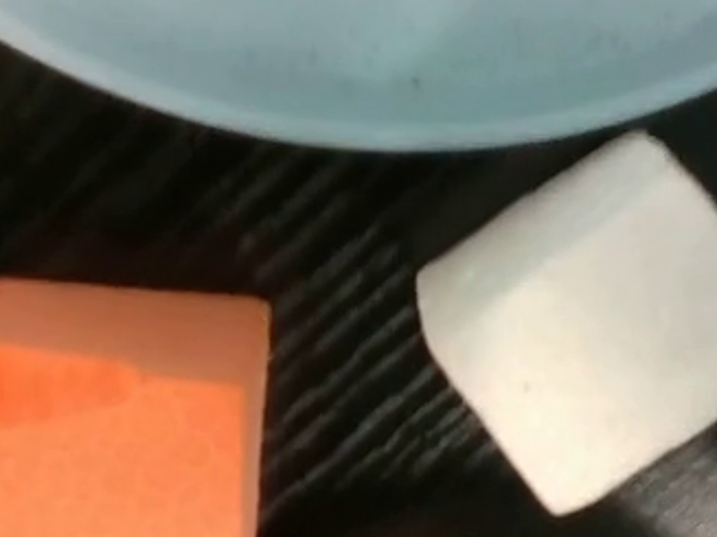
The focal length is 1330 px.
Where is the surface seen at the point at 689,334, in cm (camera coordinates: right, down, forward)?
(4.0, 0.8, 16.0)

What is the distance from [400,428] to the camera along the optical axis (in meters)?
0.195

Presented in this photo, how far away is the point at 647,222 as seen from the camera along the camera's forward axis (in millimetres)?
157

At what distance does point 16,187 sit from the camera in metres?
0.187

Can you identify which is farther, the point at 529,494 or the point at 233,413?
the point at 529,494

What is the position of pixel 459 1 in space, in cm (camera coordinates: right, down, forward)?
(1.4, -3.6, 18.1)

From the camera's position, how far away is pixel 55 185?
18.7 centimetres

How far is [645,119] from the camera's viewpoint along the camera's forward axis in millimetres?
191

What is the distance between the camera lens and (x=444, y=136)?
0.561 feet

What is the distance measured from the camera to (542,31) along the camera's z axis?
18.2 cm

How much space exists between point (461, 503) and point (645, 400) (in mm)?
44

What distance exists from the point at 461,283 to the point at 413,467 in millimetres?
41

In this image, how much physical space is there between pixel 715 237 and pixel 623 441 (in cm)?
2.8

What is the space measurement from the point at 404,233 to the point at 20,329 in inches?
2.20

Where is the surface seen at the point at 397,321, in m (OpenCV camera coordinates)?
(0.006, 0.008, 0.191)

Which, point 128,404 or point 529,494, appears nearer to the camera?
point 128,404

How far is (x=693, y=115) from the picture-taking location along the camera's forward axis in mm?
189

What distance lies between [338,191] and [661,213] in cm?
5.0

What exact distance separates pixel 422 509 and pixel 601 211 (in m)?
0.061

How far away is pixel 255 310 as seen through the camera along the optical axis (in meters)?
0.186
